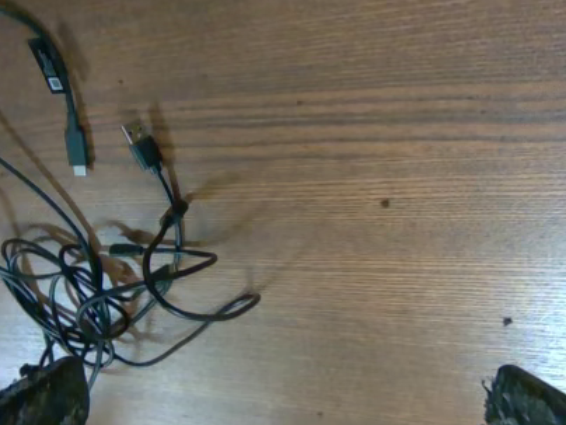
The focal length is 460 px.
Please compare the surface at (194, 68) and the surface at (488, 4) and say which is nearer to the camera.
Answer:
It looks like the surface at (488, 4) is nearer.
Depth reading at the surface at (173, 10) (cm)?
Answer:
Somewhere near 25.8 centimetres.
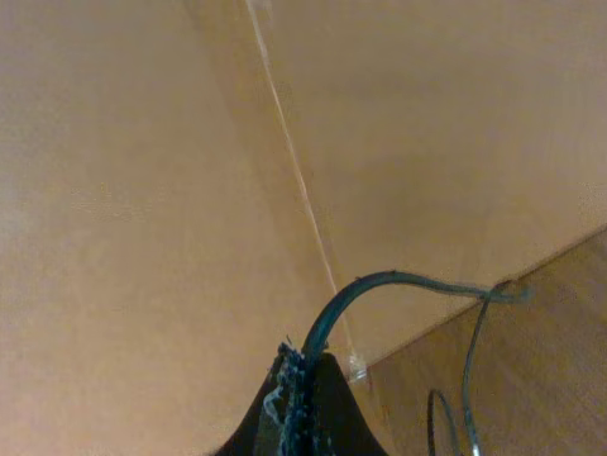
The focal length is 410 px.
Please compare the surface at (583, 373) and the surface at (226, 228) and say which is nearer to the camera.
Answer:
It looks like the surface at (226, 228) is nearer.
Depth reading at the surface at (280, 90) (cm)?
Answer:
Somewhere near 22.7 centimetres.
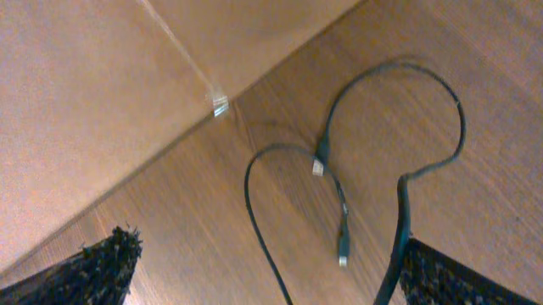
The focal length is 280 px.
Please compare the surface at (338, 233) and the surface at (20, 145) and say which is nearer to the camera.
Answer:
It looks like the surface at (20, 145) is nearer.
Depth reading at the surface at (137, 86) (cm)?
Answer:
Somewhere near 23.8 centimetres.
